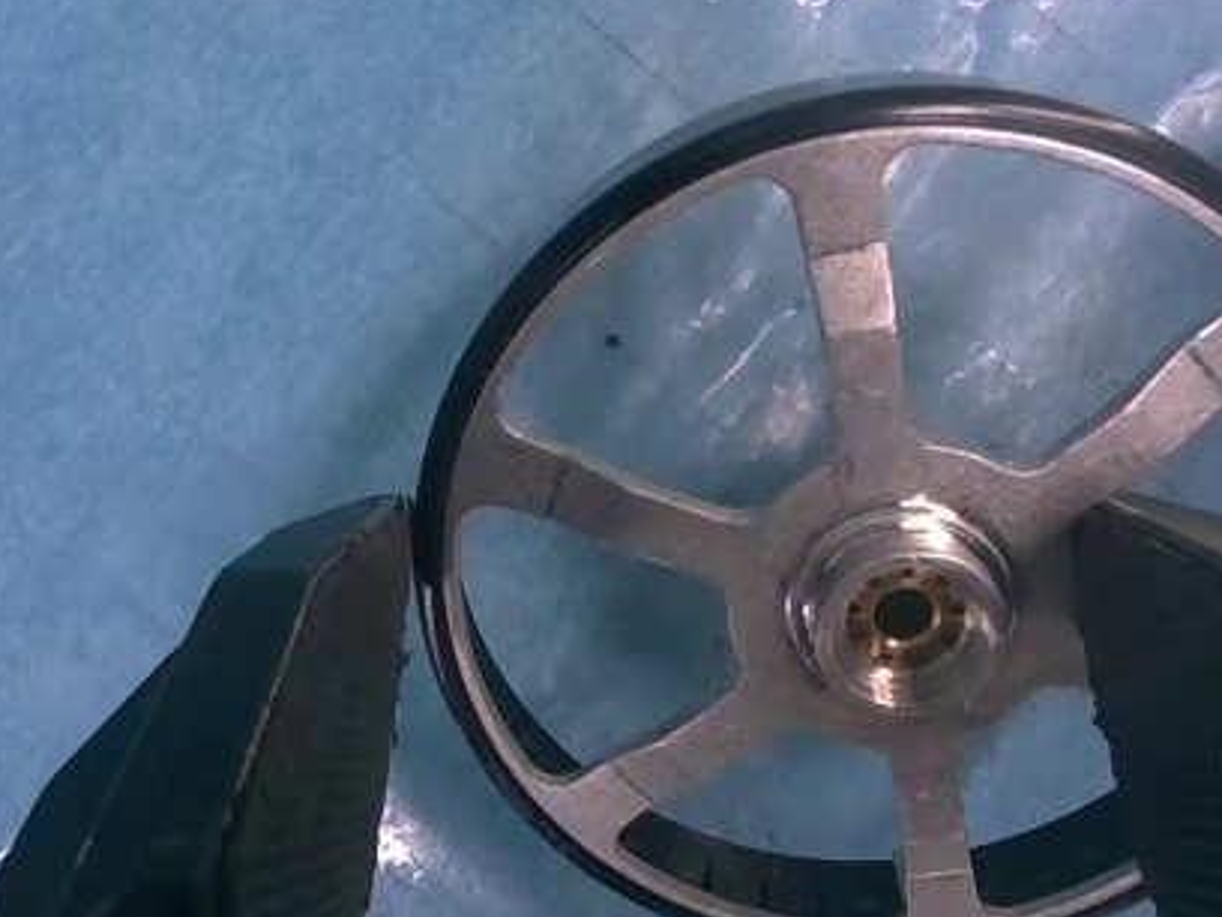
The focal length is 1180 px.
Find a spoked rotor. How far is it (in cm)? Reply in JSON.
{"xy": [897, 552], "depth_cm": 9.3}
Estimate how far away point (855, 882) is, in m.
0.112
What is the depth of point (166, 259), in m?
0.127
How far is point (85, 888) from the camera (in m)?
0.060
